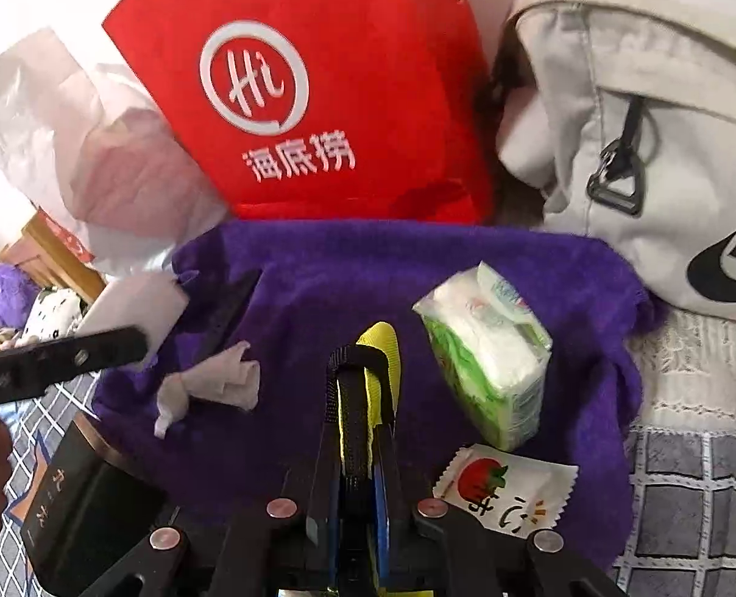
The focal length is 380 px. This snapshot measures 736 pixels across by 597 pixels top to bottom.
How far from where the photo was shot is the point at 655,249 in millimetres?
157

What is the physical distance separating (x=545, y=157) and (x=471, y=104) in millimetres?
55

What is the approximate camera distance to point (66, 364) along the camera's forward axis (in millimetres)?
119

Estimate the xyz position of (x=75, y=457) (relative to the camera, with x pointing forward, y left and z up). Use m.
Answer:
(0.170, 0.189, -0.096)

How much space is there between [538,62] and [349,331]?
19.9 centimetres

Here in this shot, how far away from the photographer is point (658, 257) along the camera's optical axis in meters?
0.158

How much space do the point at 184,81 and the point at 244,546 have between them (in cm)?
28.4

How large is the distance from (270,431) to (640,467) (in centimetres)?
20.3

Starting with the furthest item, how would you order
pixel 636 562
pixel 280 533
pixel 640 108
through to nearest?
pixel 640 108 > pixel 636 562 > pixel 280 533

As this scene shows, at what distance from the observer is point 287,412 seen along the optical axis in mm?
212

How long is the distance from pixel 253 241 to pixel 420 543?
0.298 m

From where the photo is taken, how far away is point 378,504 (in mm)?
75

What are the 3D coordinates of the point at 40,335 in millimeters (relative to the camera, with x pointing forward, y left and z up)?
(960, 1172, -93)

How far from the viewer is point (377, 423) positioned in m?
0.110

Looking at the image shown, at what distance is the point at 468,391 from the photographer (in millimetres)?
132

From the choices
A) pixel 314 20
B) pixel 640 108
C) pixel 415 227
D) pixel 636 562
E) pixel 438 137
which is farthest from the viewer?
pixel 415 227

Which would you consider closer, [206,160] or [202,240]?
[206,160]

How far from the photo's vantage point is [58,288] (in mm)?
1098

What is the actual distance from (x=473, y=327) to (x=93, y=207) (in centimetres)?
33.7

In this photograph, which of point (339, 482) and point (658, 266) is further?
point (658, 266)

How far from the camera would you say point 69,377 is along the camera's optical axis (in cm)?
12.0

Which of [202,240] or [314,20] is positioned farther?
[202,240]

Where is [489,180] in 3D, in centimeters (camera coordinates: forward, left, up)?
(24.1, -8.3, 8.3)
